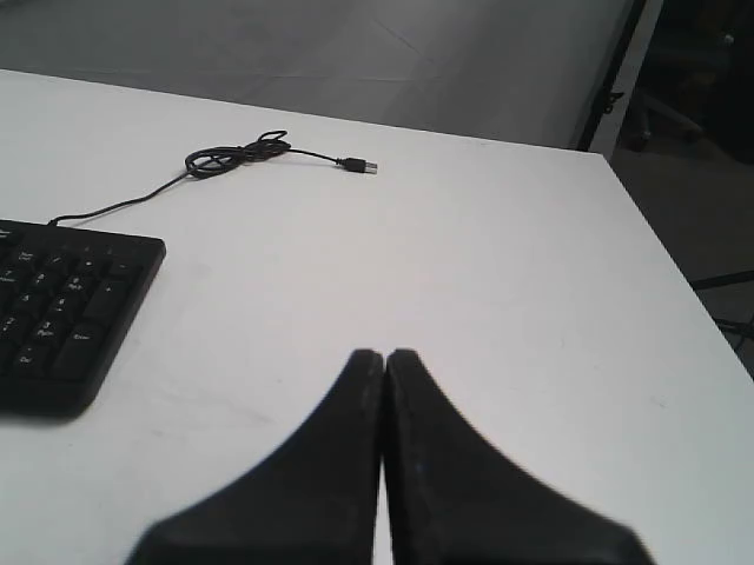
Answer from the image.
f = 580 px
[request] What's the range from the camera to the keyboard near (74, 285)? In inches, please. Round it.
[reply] 13 in.
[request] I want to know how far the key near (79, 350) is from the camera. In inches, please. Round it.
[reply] 12 in.
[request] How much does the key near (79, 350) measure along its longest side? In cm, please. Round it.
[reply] 3 cm.
